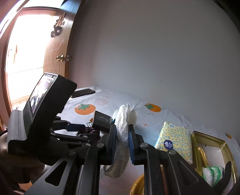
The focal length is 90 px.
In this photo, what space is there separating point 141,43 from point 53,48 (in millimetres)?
971

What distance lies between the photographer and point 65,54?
0.623 metres

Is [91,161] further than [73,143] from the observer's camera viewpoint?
No

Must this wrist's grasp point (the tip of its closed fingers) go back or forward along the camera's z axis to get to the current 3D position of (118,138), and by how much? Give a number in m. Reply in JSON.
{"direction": "back", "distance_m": 0.024}

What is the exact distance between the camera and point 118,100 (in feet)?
1.586

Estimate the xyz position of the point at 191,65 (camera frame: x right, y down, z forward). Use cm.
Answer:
(36.7, -19.7, 34.3)

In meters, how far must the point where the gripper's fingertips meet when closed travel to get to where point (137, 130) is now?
0.163

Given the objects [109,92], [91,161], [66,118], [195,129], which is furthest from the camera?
[109,92]

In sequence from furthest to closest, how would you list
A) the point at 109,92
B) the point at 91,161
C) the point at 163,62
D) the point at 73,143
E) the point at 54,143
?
the point at 109,92 > the point at 163,62 > the point at 73,143 > the point at 54,143 > the point at 91,161

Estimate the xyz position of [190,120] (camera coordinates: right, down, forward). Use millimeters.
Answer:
(377, 92, 393)

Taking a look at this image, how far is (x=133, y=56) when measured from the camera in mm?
496

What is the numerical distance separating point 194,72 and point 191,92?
0.359 ft

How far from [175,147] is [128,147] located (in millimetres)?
119

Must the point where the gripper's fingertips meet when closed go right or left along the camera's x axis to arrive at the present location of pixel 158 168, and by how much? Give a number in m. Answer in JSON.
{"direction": "right", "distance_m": 0.025}

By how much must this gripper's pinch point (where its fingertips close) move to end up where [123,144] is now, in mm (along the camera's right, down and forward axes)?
(2, 13, -26)

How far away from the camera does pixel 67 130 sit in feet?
0.546

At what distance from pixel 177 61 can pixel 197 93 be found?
0.660 ft

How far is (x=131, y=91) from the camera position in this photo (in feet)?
1.865

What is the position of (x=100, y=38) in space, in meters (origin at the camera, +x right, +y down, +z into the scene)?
(-0.154, -0.492, 0.566)

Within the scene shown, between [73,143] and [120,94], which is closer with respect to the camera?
[73,143]

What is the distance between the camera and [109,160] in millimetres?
66

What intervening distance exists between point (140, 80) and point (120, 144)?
0.469 meters

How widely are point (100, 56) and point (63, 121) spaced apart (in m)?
0.587

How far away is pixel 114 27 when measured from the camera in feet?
1.597

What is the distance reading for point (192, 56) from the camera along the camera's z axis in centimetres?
32.4

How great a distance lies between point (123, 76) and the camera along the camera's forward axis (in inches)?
22.33
